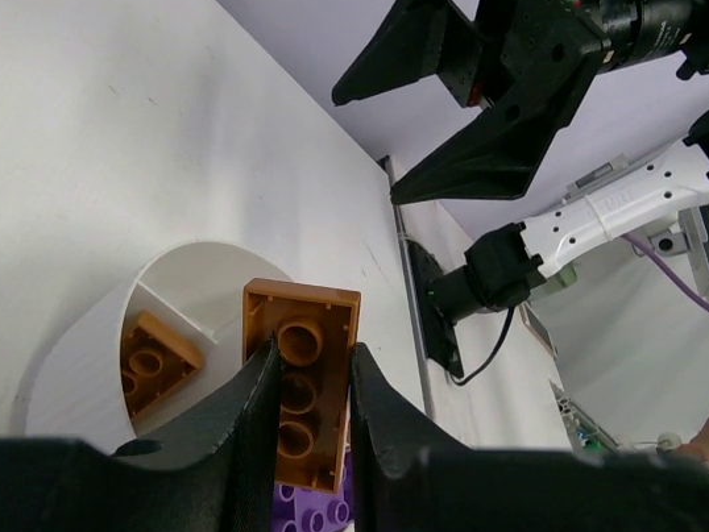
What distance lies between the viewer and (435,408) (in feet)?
1.833

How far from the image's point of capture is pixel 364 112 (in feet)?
2.590

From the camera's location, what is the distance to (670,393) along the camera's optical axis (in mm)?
1607

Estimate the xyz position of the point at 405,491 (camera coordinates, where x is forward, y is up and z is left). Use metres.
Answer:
(0.045, -0.020, -0.004)

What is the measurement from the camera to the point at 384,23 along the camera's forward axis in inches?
12.69

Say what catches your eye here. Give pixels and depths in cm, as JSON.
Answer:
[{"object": "brown-orange brick", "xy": [303, 378], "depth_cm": 14.2}, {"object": "purple brick", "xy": [312, 516], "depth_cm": 19.7}]

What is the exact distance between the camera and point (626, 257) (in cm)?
126.9

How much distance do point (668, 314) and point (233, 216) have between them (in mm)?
1363

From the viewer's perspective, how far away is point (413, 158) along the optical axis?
0.864m

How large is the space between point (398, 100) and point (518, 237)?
302mm

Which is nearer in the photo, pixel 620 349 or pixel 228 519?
pixel 228 519

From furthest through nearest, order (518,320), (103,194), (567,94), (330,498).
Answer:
(518,320) → (103,194) → (567,94) → (330,498)

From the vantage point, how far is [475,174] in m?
0.297

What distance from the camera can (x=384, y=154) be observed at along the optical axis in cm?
85.1

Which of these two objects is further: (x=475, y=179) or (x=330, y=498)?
(x=475, y=179)

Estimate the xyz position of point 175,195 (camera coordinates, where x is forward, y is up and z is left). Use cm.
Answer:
(39.2, 5.4, 13.7)

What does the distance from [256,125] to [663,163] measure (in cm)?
43.0

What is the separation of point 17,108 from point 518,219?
33.65 inches
